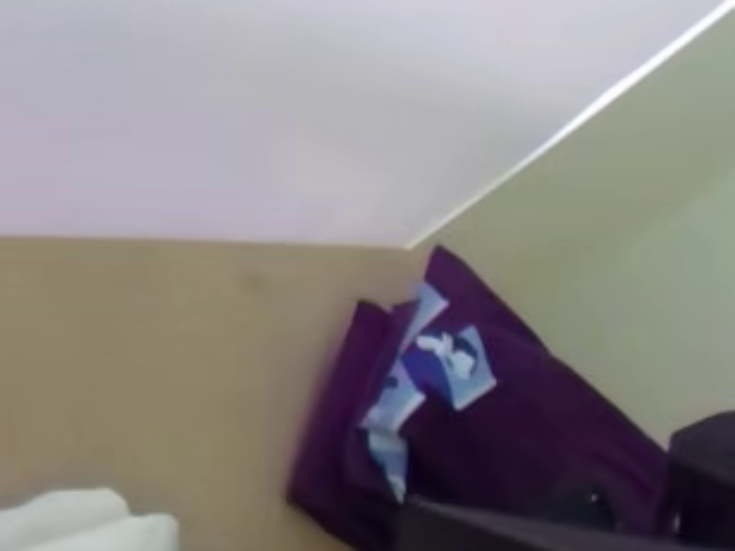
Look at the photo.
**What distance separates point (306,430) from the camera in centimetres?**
59.8

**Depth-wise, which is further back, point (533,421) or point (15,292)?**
point (533,421)

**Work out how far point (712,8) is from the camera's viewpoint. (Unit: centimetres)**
99.4

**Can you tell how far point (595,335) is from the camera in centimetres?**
211.3

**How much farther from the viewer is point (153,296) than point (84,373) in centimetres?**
8.0

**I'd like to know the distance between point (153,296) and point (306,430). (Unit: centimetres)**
15.0

